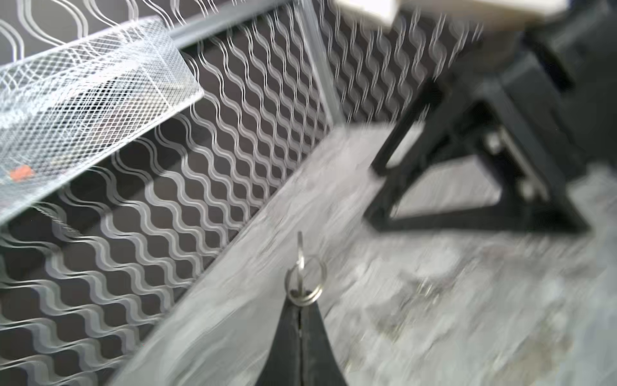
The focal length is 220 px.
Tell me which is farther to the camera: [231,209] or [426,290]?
[231,209]

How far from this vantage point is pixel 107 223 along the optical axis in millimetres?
394

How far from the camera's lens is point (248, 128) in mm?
576

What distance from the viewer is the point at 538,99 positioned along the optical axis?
0.064m

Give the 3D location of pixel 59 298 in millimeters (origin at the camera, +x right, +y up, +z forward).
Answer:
(-408, -185, 360)

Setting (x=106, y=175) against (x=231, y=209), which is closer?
(x=106, y=175)

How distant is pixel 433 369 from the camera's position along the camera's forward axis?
24.1cm

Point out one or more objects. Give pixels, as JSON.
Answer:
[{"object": "silver key", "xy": [300, 248]}]

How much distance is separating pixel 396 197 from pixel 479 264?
11.10 inches

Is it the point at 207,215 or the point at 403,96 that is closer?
the point at 207,215

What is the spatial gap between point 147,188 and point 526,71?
1.730 ft

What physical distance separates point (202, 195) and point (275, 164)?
0.226 meters

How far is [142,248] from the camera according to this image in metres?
0.435

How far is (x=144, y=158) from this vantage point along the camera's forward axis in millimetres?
421

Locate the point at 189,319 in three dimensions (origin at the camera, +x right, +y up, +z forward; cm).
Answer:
(-21.5, -24.6, 40.9)

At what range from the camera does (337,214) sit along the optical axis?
0.447m

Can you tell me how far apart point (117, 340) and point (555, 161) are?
64.2cm

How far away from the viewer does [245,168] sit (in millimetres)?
582
